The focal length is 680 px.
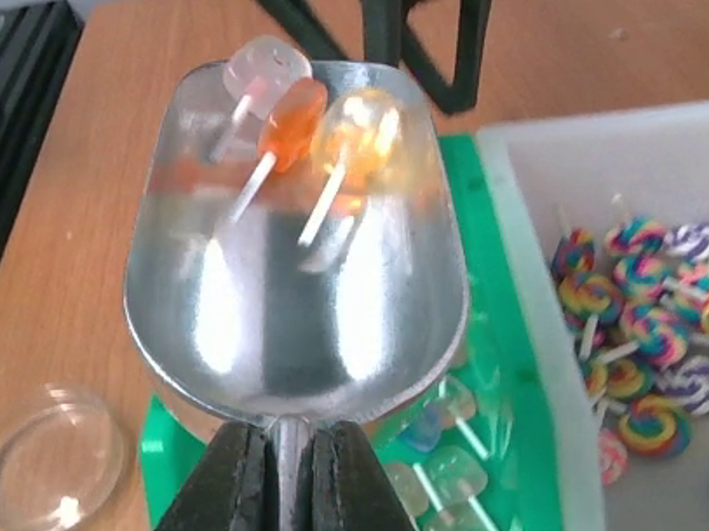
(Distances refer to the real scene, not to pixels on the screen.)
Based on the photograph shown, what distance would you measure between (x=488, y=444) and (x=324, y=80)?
6.61 inches

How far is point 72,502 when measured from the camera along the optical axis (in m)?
0.279

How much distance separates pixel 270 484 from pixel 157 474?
136 millimetres

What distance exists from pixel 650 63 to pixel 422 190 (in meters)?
0.384

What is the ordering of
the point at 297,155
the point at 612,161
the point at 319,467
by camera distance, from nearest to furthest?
the point at 319,467, the point at 297,155, the point at 612,161

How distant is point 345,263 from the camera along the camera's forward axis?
12.9cm

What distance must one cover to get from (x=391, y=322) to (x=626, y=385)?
0.642 ft

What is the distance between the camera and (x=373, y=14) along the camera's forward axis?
229 mm

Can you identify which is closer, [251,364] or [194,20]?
[251,364]

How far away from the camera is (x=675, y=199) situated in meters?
0.314

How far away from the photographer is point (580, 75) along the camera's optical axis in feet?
1.485

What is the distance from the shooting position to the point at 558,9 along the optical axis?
517 mm

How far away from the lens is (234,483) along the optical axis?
75 millimetres

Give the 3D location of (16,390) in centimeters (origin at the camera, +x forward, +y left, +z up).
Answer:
(32.3, 16.5, -6.2)

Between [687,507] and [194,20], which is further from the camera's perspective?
[194,20]

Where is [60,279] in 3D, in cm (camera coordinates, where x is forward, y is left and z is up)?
(37.3, 16.7, -0.8)

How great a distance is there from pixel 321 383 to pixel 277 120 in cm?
6.3

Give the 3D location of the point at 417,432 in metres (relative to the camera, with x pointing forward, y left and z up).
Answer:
(0.278, -0.024, -0.066)

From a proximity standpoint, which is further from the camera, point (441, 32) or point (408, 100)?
point (441, 32)

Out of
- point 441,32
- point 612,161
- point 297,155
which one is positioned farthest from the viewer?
point 441,32

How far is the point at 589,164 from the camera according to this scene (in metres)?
0.300

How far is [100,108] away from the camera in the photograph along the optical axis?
49.6cm

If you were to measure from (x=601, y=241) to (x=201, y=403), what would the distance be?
0.871 feet
